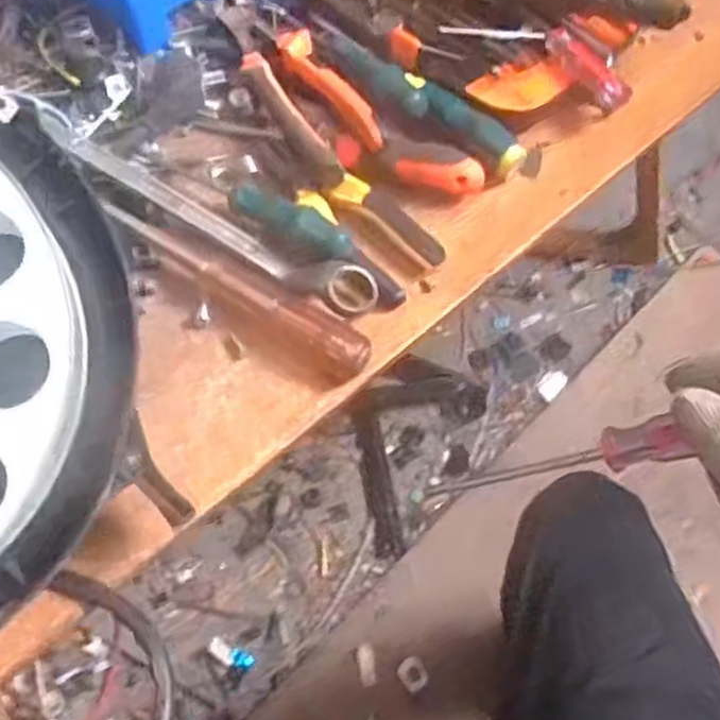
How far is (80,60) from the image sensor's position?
1.852 feet

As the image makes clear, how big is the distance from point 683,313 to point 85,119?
45.05 inches

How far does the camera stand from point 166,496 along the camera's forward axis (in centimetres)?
40.5

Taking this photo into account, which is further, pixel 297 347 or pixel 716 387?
pixel 297 347

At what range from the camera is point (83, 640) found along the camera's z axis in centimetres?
112.1

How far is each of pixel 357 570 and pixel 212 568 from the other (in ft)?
0.647

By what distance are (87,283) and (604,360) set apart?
3.350ft

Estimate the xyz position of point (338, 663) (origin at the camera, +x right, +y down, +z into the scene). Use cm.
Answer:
(-2.5, 38.7, 108.5)

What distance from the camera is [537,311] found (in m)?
1.384

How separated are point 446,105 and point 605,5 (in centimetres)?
16.6

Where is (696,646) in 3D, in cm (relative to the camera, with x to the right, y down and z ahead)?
(23.6, 20.0, 56.5)

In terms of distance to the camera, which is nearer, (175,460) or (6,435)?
(6,435)

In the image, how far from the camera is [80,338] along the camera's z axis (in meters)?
0.437

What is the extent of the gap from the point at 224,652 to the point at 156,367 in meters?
0.718

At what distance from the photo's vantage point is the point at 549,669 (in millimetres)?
556

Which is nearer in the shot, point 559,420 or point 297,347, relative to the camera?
point 297,347

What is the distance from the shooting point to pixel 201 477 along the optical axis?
0.458 meters

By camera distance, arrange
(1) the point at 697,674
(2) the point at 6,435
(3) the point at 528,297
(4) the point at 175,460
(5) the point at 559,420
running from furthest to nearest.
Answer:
1. (3) the point at 528,297
2. (5) the point at 559,420
3. (1) the point at 697,674
4. (4) the point at 175,460
5. (2) the point at 6,435

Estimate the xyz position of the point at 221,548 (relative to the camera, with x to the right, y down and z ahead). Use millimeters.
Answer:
(-189, 259, 1174)

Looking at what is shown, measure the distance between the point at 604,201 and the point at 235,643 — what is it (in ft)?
3.064

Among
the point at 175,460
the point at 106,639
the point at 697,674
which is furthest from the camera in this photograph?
the point at 106,639

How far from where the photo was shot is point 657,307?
1.416 metres

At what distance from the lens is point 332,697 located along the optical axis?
41.89 inches
